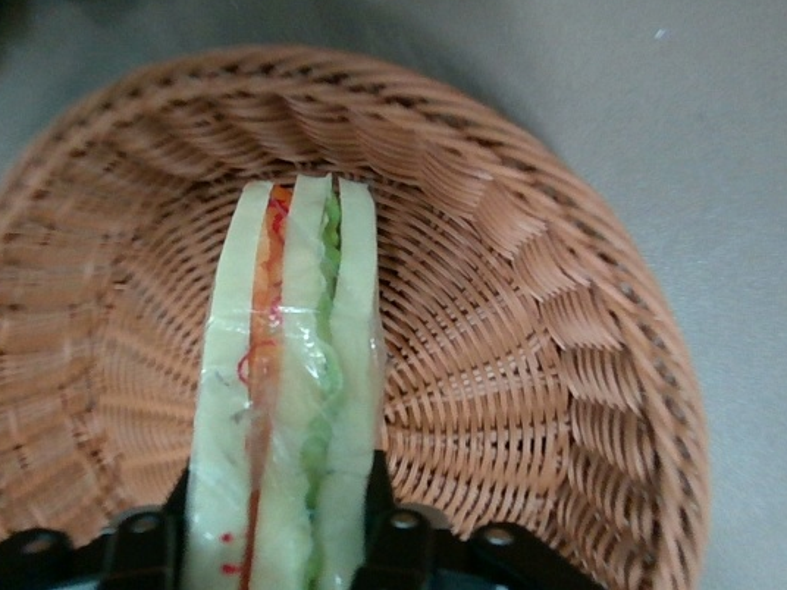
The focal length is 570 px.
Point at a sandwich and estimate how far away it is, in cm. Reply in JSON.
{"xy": [291, 379], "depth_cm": 14.0}
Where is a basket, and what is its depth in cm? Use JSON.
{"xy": [542, 401], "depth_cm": 22.0}
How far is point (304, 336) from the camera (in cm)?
14.5
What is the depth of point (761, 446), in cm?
21.6
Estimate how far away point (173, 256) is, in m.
0.249
